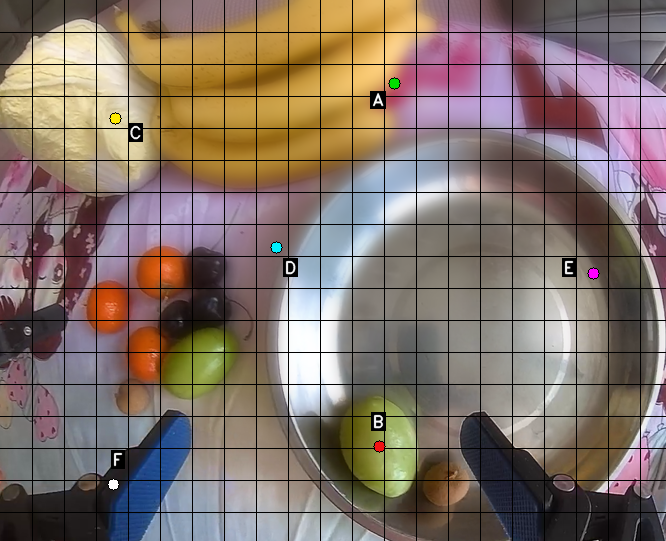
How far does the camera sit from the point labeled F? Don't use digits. five centimetres
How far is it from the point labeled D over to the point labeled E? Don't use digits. twenty-two centimetres
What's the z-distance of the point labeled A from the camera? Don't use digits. twenty-five centimetres
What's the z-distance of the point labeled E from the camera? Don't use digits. seventeen centimetres
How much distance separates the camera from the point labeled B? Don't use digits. fifteen centimetres
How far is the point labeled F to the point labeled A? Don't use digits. thirty-one centimetres
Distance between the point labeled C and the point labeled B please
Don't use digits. twenty-six centimetres
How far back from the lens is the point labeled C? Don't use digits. seventeen centimetres
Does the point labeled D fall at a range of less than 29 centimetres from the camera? yes
